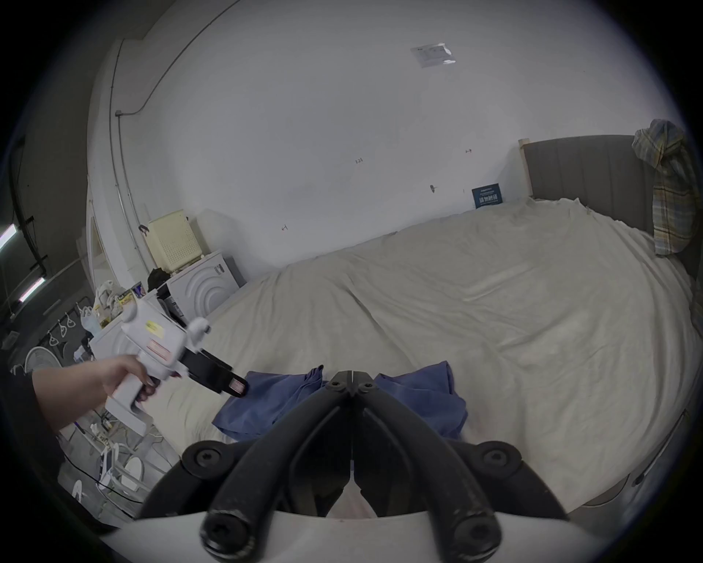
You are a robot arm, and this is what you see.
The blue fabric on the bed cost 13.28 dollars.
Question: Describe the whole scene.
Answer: A large bed with a pale, wrinkled sheet stands against a plain white wall, with a grey headboard at the right and a plaid cloth draped over it. Dark blue fabric lies on the bed behind the black jaws of a gripper. On the left, a person's hand holds a white handheld device with a black end, and various items are cluttered behind it.

Question: Quick one: depth of the bed at <495, 303> in meters? Digits only.
Answer: 0.343

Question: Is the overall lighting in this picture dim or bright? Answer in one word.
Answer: Dim

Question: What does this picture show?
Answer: It shows a gripper's view of a bed with dark blue fabric on it, while a hand at the left holds a white device.

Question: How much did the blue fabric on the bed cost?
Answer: 13.28 dollars

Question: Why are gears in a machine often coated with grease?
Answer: Grease reduces friction and wear between the gear teeth.

Question: The point at <227, 373> and the point at <476, 327>: which is further from the camera?
Answer: point at <476, 327>

Question: I'd like to know which is nearer the camera: the point at <204, 282> or the shirt at <272, 400>.
Answer: shirt

